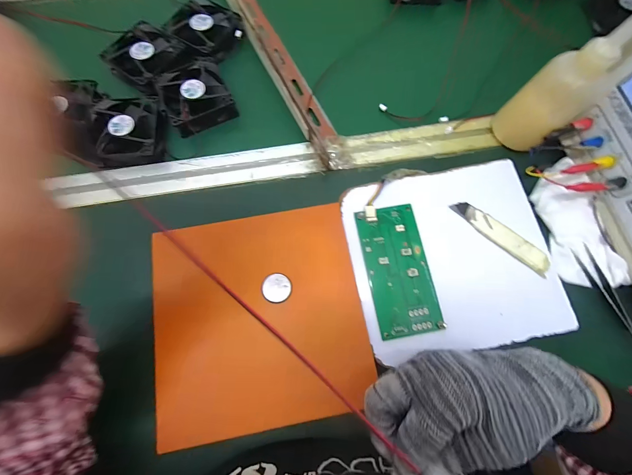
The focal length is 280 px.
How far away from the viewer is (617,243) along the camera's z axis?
0.299 meters

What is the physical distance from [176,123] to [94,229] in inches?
6.77

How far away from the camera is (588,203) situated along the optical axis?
301 millimetres

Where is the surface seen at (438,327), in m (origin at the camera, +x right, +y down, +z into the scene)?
(0.121, 0.089, 0.273)

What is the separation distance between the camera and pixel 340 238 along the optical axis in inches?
11.73

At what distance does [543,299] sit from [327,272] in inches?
8.82

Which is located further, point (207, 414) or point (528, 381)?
point (207, 414)

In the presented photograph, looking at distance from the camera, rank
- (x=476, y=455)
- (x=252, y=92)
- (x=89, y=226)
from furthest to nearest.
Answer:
(x=252, y=92) → (x=89, y=226) → (x=476, y=455)

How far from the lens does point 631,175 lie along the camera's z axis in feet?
0.924

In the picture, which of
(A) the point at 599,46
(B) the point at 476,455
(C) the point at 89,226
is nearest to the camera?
(B) the point at 476,455

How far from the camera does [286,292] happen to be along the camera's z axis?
0.274m

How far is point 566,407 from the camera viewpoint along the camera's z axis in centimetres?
17.1

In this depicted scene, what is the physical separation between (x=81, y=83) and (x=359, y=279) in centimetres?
40.9

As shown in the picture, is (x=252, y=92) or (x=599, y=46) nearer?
(x=599, y=46)

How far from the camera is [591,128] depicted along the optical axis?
310 millimetres

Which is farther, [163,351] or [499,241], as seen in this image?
[499,241]

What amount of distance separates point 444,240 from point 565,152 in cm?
19.5

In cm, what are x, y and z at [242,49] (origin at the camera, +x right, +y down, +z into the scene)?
(-10.5, -26.8, 39.3)

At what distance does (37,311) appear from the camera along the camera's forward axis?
131 millimetres

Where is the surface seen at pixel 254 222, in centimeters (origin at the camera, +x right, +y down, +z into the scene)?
(-6.6, -1.6, 29.4)

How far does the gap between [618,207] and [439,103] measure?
23.1cm

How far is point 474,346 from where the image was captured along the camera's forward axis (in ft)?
0.898

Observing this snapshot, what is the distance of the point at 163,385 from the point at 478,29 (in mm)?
614
